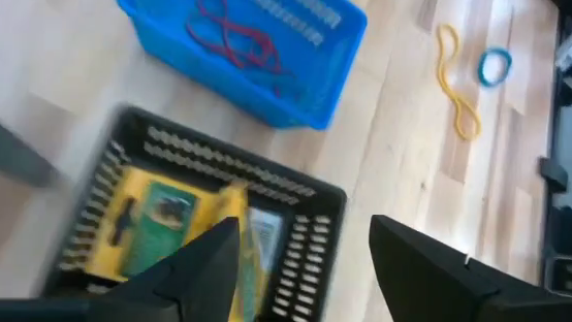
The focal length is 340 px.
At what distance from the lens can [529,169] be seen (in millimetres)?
425

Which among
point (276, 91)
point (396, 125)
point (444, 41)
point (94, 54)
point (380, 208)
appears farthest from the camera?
point (444, 41)

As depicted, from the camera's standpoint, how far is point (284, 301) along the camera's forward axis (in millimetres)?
231

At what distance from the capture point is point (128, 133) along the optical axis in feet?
0.632

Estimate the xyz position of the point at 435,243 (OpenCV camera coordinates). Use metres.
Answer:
(0.037, 0.021, 0.083)

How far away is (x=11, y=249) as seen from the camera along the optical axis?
0.626 ft

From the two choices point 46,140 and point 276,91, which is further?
point 276,91

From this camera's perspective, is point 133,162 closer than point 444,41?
Yes

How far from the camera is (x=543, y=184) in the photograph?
0.433 meters

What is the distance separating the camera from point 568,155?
0.468m

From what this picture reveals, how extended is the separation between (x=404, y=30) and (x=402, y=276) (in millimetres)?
353

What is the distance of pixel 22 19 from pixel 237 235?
0.230 meters

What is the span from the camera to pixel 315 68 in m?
0.296

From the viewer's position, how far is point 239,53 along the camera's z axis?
0.277m

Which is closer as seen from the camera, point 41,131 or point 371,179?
point 41,131

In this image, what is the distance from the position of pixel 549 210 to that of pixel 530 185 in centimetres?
4.5

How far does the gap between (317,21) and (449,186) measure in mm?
219

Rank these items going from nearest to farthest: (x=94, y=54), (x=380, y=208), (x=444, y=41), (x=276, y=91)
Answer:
(x=94, y=54) < (x=276, y=91) < (x=380, y=208) < (x=444, y=41)

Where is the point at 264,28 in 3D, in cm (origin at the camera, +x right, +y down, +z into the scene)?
(-1.9, -11.5, 29.2)

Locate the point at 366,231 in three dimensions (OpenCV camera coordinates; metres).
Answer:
(0.072, 0.064, 0.301)

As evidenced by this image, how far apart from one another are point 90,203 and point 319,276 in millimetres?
144

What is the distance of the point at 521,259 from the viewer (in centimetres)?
38.6

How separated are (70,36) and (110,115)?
0.198ft
